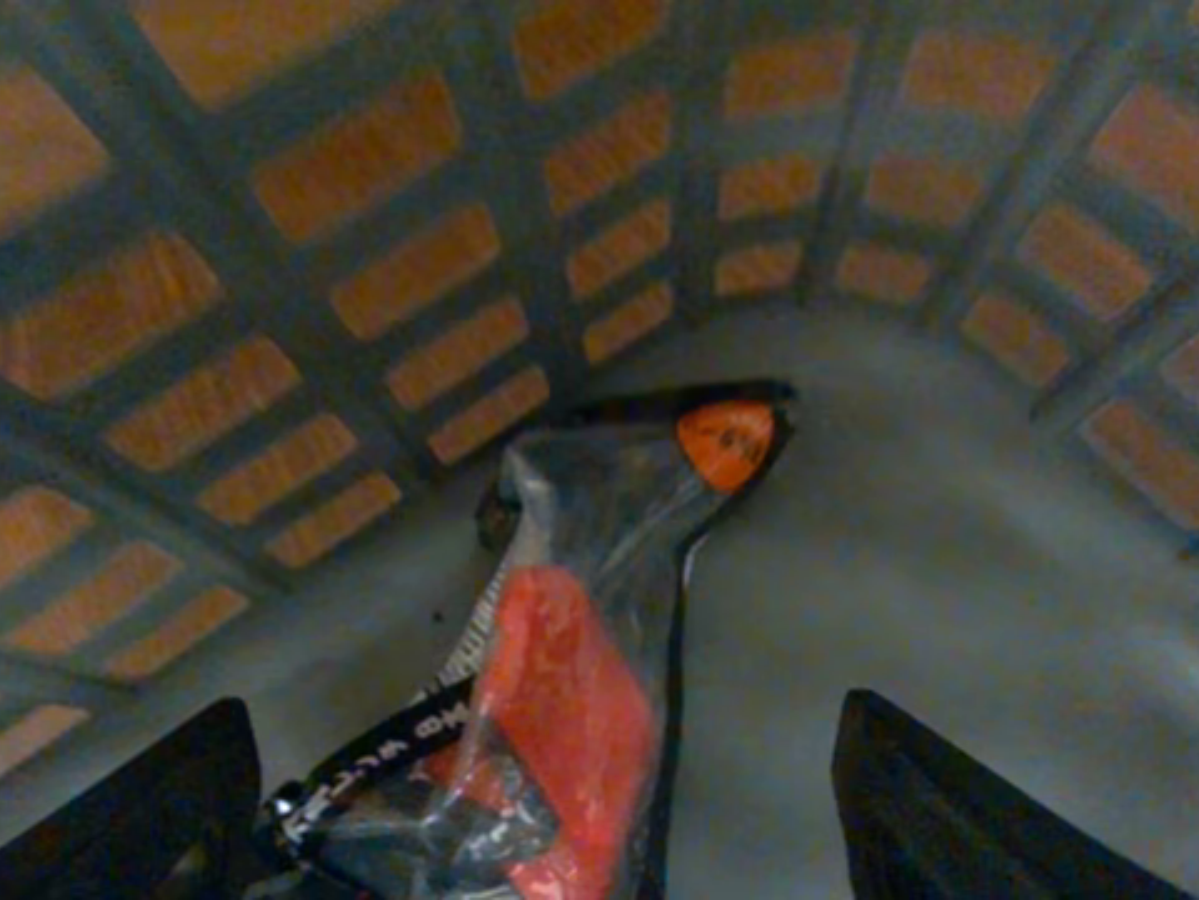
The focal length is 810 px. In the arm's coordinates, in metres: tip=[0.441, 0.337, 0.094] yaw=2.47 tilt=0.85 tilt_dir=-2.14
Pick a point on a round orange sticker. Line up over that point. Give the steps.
Round orange sticker: pixel (725, 433)
Going straight down, the gripper lands at: (573, 751)
Gap right in the picture ≈ 0.027 m
Gap up in the picture ≈ 0.054 m
Picture right, in the arm's axes = (cos(yaw), sin(yaw)) = (cos(2.47), sin(2.47)) = (-0.783, 0.622)
Picture up, in the arm's axes = (-sin(yaw), cos(yaw)) = (-0.622, -0.783)
Move = gap right × picture right + gap up × picture up = 0.027 × (-0.783, 0.622) + 0.054 × (-0.622, -0.783) = (-0.055, -0.025) m
Goal = tip + move = (0.441, 0.337) + (-0.055, -0.025) = (0.386, 0.312) m
Length of the move = √((-0.055)² + (-0.025)²) = 0.060 m
Lined up to begin with (within 0.02 m)? 0.060 ≥ 0.02, so no
